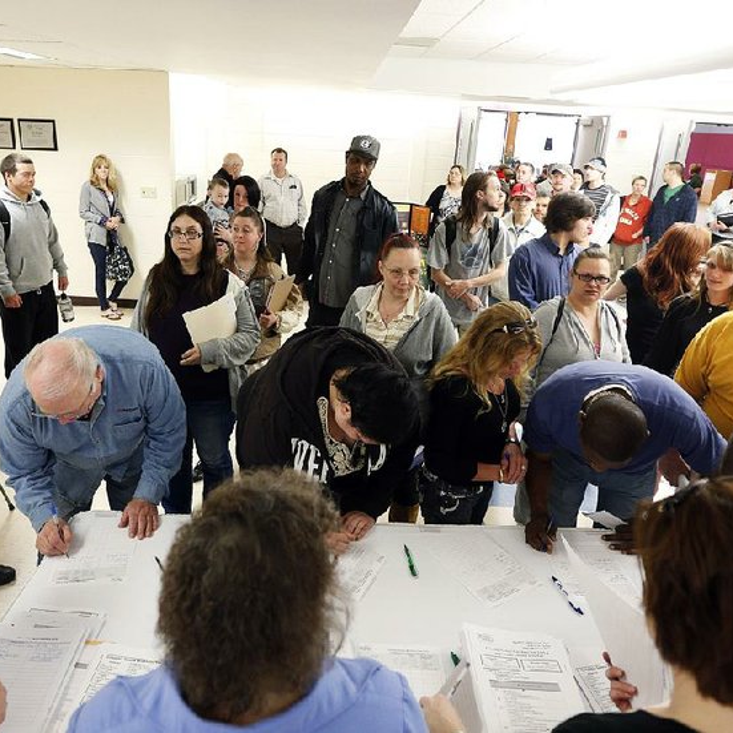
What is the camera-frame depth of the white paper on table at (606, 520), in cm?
197.6
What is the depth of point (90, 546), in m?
1.74
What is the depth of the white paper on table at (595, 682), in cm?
139.3
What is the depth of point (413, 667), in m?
1.44
